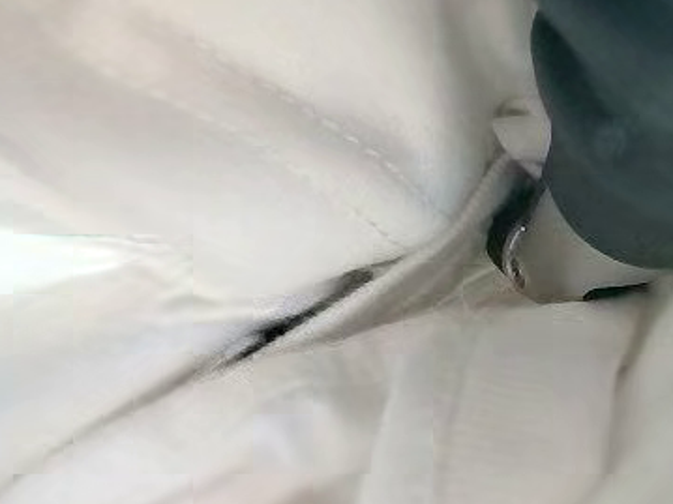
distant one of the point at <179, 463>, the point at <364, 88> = the point at <179, 463>
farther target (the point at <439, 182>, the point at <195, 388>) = the point at <195, 388>
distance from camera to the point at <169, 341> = 3.8 in
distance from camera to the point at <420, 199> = 3.0 in
